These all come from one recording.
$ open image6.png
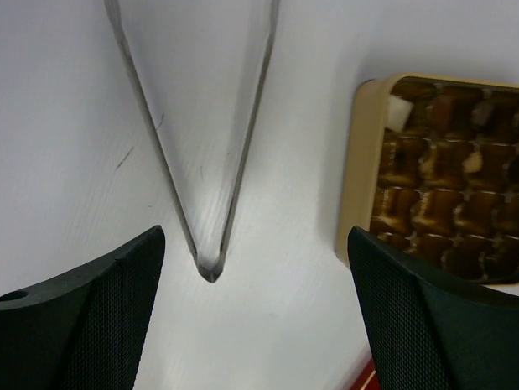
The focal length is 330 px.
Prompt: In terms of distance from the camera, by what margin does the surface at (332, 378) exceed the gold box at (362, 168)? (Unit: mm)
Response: 93mm

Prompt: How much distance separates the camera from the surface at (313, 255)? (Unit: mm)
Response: 327mm

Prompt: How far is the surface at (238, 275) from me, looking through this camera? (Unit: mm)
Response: 320mm

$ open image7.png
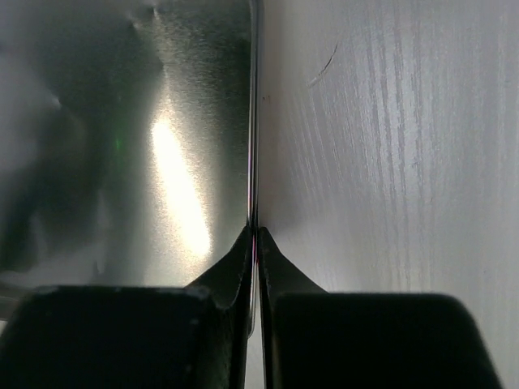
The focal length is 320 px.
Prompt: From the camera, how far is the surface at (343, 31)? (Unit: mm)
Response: 105mm

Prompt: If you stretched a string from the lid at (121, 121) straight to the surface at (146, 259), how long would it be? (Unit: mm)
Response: 72mm

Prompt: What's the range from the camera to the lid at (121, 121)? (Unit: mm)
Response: 130mm

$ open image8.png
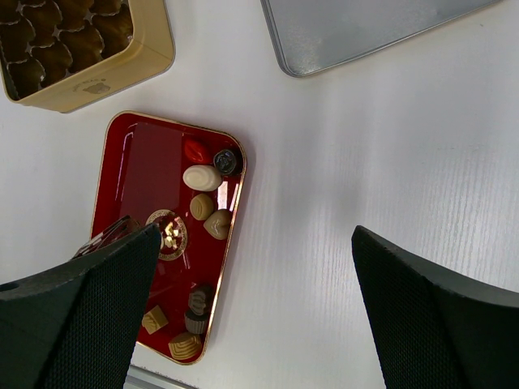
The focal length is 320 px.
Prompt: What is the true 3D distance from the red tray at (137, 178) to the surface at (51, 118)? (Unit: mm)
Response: 153mm

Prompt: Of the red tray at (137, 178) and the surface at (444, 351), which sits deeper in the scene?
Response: The red tray at (137, 178)

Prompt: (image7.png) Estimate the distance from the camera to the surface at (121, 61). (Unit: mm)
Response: 118mm

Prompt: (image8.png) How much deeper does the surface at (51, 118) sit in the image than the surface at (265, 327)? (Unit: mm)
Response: 82mm

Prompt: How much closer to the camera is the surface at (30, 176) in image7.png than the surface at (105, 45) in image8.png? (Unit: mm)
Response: 162mm

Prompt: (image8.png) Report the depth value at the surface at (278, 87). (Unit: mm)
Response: 289mm

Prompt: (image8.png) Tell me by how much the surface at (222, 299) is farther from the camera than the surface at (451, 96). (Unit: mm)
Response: 80mm

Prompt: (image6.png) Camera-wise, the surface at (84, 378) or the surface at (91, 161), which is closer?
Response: The surface at (84, 378)

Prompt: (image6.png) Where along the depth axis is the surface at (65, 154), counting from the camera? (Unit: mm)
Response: 270mm

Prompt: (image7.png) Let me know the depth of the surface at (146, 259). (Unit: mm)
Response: 163mm

